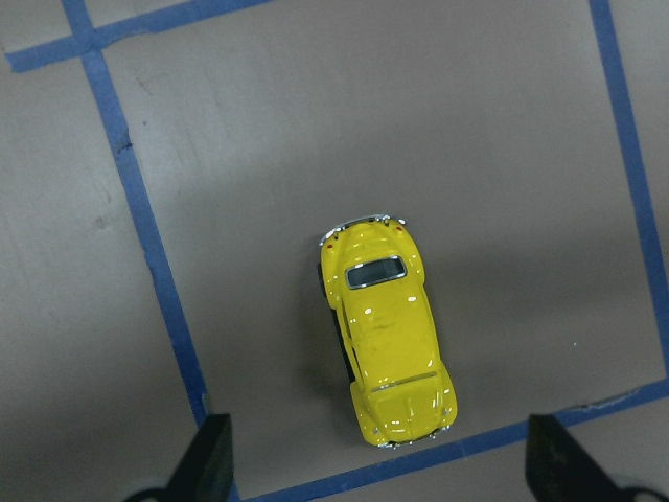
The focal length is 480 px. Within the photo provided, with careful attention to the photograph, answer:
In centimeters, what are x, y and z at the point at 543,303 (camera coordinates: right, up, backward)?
(10.0, -2.6, -23.6)

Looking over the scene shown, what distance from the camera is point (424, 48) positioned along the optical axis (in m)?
0.222

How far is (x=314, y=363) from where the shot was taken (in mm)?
235

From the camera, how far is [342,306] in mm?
208

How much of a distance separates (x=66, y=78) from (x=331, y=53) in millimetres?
120

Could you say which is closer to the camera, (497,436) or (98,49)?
(98,49)

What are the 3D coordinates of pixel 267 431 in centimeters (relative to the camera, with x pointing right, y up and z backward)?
(-3.5, -8.9, -23.8)

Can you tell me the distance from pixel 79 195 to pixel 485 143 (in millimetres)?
190

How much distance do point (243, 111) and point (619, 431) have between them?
244 mm

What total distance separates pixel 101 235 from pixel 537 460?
0.200m

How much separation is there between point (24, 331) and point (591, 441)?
0.284m

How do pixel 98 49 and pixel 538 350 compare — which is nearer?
pixel 98 49

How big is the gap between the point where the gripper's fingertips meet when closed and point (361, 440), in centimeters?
8.7

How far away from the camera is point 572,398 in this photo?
9.53 inches

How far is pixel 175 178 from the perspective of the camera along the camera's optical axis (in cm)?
22.3

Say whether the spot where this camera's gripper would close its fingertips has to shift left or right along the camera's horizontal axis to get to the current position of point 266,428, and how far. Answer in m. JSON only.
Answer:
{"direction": "left", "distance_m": 0.048}

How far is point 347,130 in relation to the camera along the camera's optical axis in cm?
22.4

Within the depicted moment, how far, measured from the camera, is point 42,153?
220mm

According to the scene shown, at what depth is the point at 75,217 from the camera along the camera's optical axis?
0.733ft

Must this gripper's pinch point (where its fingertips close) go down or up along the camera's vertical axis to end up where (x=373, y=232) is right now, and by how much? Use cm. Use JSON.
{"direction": "up", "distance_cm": 6.6}

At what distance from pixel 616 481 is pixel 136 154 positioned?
28.8cm

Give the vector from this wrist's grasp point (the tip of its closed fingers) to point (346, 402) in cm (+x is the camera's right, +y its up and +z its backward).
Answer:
(-0.8, -1.6, -7.7)

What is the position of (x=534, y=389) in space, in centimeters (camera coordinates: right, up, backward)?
(9.7, -6.9, -24.1)

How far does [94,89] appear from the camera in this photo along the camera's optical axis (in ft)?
0.715
